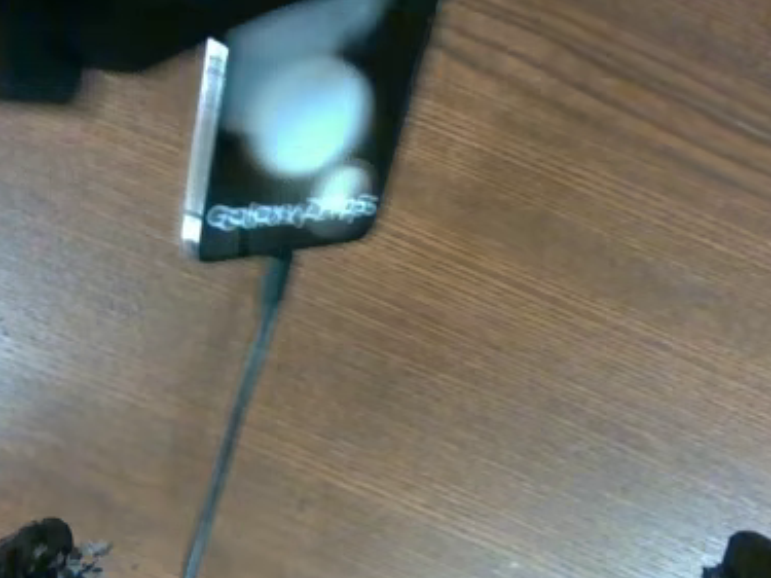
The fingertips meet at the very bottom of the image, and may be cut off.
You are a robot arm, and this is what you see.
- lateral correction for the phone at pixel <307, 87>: left
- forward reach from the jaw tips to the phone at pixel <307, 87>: 12.2 cm
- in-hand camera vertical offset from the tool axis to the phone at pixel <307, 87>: up 5.2 cm
